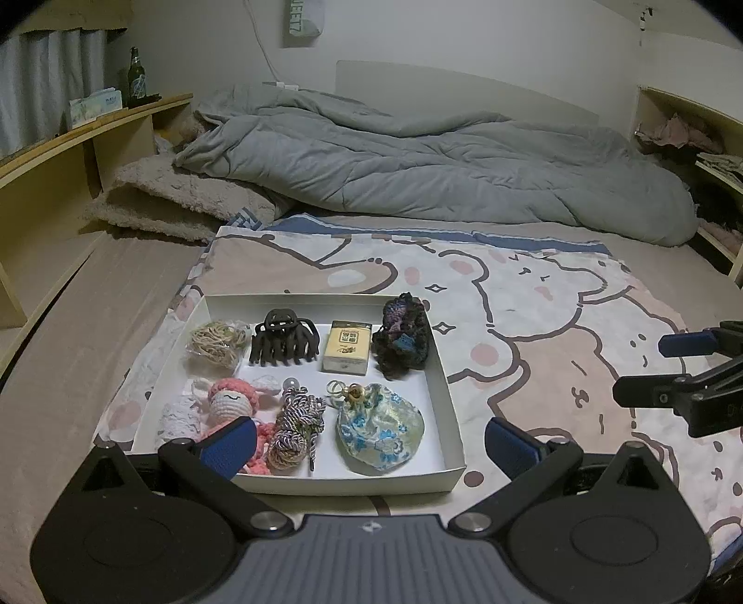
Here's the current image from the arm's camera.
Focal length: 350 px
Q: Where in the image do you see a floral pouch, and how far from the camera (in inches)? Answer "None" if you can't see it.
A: 378,430, 13in
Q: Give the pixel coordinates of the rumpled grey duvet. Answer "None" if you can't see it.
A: 418,163
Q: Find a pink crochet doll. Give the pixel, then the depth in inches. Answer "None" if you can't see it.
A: 229,405, 13in
